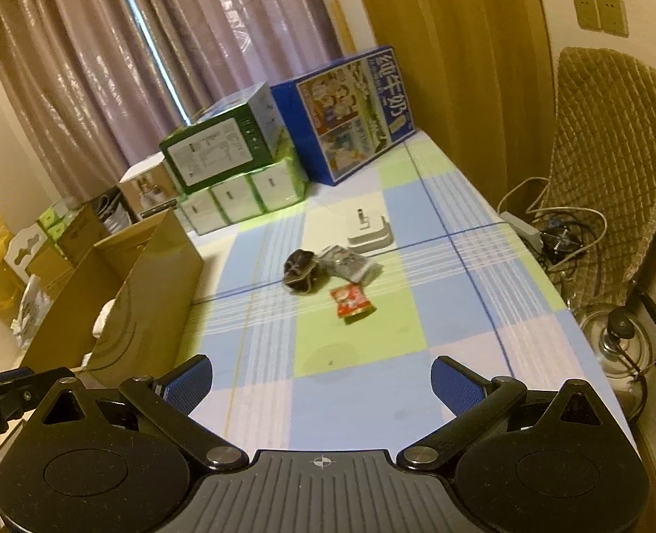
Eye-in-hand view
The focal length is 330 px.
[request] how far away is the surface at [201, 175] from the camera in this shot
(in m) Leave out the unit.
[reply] 0.619
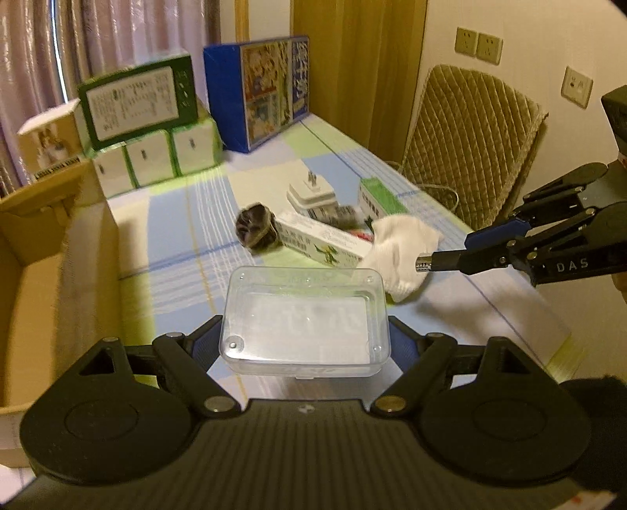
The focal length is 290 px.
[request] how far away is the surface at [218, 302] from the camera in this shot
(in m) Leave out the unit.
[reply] 0.315
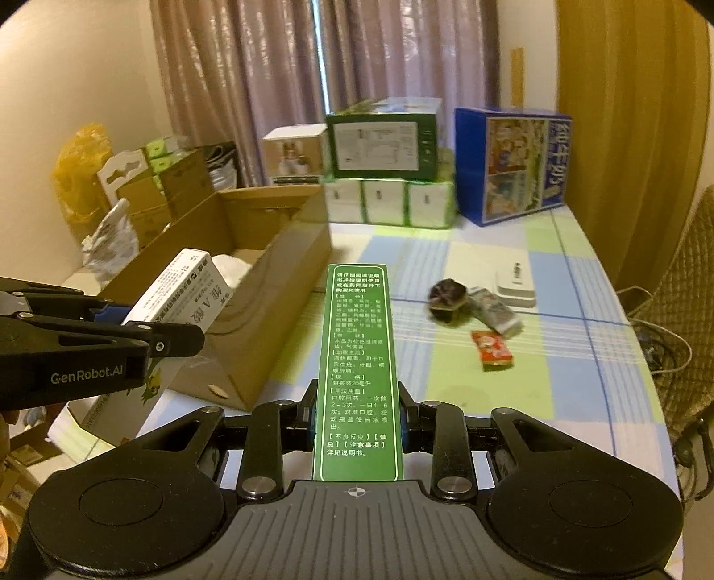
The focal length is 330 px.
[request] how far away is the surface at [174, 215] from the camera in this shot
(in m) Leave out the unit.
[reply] 1.172
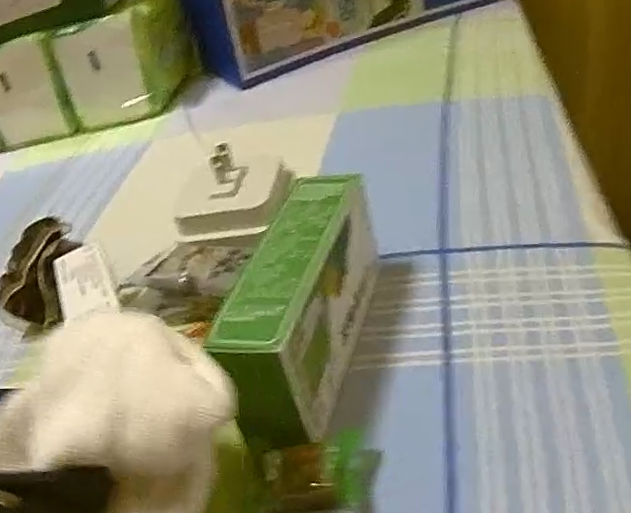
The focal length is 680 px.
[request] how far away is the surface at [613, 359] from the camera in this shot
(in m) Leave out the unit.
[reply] 0.267
